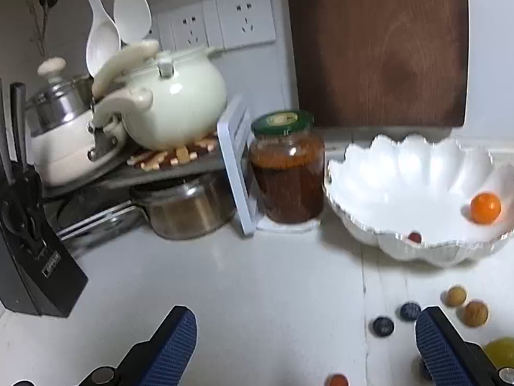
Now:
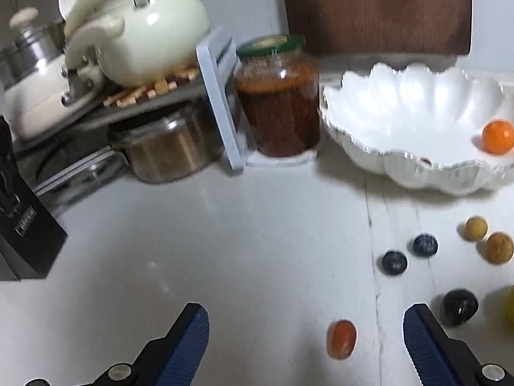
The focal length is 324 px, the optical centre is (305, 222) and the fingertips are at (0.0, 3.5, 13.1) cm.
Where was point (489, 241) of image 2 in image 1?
[466, 308]
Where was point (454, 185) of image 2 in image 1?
[439, 259]
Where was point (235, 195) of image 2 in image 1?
[245, 255]
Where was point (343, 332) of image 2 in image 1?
[337, 383]
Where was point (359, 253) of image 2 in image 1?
[353, 316]
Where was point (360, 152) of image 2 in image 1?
[357, 229]
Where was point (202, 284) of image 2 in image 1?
[209, 330]
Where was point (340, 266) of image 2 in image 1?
[336, 327]
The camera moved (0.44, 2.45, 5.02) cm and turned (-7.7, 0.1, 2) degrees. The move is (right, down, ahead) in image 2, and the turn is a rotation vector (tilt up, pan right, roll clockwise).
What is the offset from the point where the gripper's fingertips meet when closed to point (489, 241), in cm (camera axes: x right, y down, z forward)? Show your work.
Match in image 1: (466, 308)
Lens distortion: noticeable, but triangulation still works here
Corrected for the turn = (466, 308) rotated by (7.7, -0.1, -2) degrees = (463, 257)
Parallax in x = 463 - 489 = -26 px
Pixels from centre = 463 - 305 = 158 px
Depth = (focal length * move right - pixels from centre * move ahead) / parallax = (324 * 0.44 - 158 * 5.02) / (-26) = (142.56 - 793.16) / (-26) = -650.6 / (-26) = 25.0 cm
Right of the camera ~ 16.1 cm
Down from the camera ~ 1.7 cm
Offset = (right, down, depth) - fingertips = (16.1, 1.7, 25.0) - (0.0, 3.5, 13.1) = (16.1, -1.8, 11.9) cm
Between the fingers? no
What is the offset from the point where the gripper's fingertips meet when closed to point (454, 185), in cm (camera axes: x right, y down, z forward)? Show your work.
Match in image 1: (439, 259)
Lens distortion: too large to triangulate
Depth ~ 27.2 cm
Right of the camera ~ 13.6 cm
Down from the camera ~ -3.4 cm
Offset = (right, down, depth) - fingertips = (13.6, -3.4, 27.2) - (0.0, 3.5, 13.1) = (13.6, -6.9, 14.1) cm
Between the fingers? no
